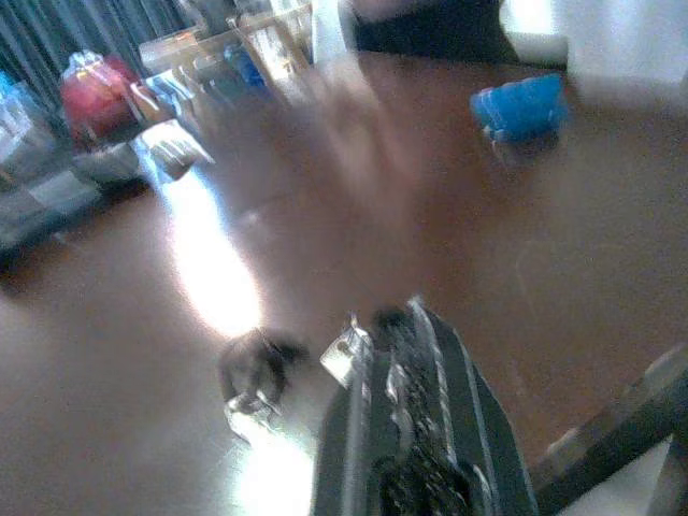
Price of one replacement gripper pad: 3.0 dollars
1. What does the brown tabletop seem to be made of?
It seems to be made of polished wood.
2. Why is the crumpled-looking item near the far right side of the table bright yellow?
That item is not yellow; it is bright blue.
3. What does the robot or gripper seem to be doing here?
It seems to be reaching toward a small dark item with a shiny part on the tabletop.
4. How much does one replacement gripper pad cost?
One replacement gripper pad costs 3.0 dollars.
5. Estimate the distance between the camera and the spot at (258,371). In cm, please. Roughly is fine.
24
